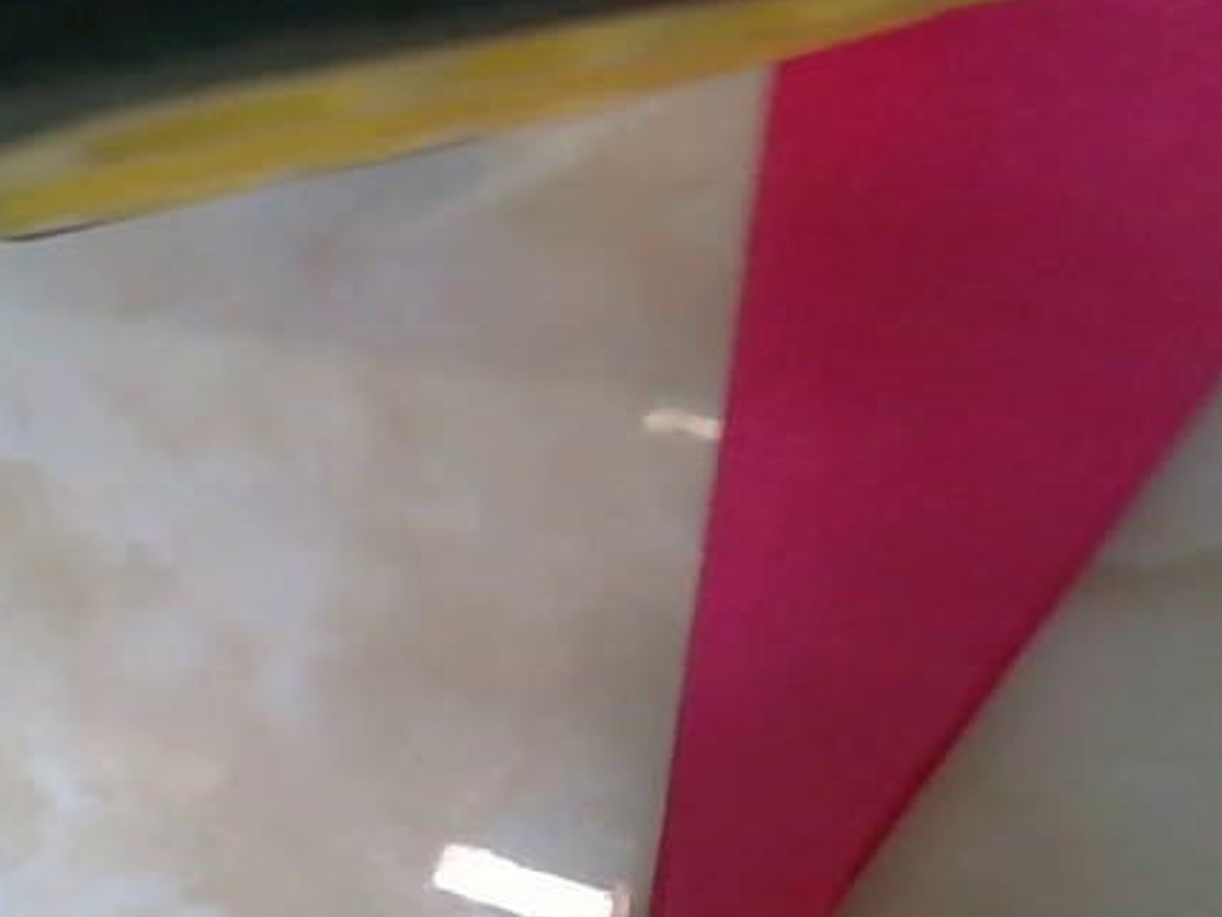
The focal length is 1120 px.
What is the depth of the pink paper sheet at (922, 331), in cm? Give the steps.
Real size ≈ 3.3 cm
Edges: (755, 212), (1137, 484)
Size in the image = √((1137 - 755)² + (484 - 212)²) = 469 px
Distance from the camera = focal length · real size / size in the image = 1120 · 3.3 / 469 = 7.9 cm
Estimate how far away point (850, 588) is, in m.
0.083
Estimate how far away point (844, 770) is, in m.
0.085
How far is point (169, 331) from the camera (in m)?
0.104
